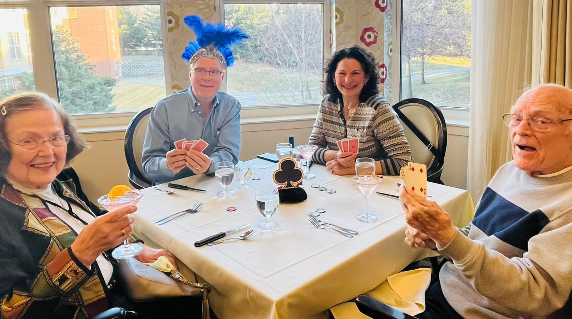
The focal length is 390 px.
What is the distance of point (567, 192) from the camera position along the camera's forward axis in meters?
1.12

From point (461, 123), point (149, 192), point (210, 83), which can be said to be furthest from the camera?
point (461, 123)

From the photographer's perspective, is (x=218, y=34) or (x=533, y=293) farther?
(x=218, y=34)

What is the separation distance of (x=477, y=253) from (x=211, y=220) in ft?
2.93

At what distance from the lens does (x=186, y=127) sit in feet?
7.28

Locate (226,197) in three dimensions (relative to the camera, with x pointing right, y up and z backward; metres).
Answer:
(-0.26, -0.16, -1.70)

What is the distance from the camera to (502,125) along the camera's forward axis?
259cm

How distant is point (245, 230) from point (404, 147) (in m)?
1.08

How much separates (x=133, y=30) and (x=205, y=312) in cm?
270

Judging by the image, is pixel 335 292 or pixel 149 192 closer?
pixel 335 292

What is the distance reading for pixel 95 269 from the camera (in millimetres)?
1163

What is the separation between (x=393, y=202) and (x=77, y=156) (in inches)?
47.4

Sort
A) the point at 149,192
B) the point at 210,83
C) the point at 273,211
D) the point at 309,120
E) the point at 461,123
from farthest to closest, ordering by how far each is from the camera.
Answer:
the point at 309,120 > the point at 461,123 > the point at 210,83 > the point at 149,192 > the point at 273,211

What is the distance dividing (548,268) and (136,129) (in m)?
2.16

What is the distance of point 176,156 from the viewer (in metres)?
1.87

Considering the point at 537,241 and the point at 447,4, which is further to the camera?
the point at 447,4

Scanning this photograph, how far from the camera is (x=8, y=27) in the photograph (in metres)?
2.94

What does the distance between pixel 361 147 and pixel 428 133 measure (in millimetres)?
556

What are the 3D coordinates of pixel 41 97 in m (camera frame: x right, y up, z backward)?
(-0.73, 0.18, -1.18)

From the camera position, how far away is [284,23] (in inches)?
138

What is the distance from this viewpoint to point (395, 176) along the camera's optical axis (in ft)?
6.47

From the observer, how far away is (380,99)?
89.7 inches

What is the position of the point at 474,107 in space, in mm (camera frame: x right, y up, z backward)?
(1275, 349, -2670)
